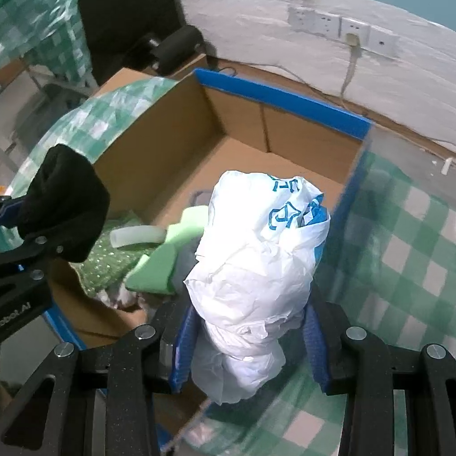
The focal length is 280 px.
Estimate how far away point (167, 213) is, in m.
0.339
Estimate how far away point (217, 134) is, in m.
0.387
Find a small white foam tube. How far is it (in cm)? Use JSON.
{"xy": [143, 233], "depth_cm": 29.2}
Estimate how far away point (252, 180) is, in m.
0.093
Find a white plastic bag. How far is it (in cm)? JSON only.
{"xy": [267, 227], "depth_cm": 8.7}
